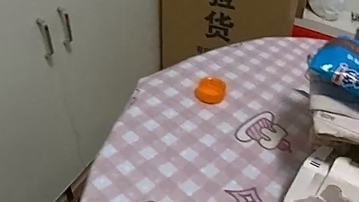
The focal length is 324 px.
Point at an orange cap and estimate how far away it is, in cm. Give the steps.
Pixel: (210, 89)
Edge pixels: (194, 90), (226, 90)
Size in pixels = 226 − 194 = 32 px
Physical size ≈ 3.3 cm
Distance from the camera = focal length × physical size / size in pixels = 324 × 3.3 / 32 = 33.4 cm
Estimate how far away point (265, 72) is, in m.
0.352
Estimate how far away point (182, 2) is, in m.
1.041
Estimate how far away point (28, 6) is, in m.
0.639
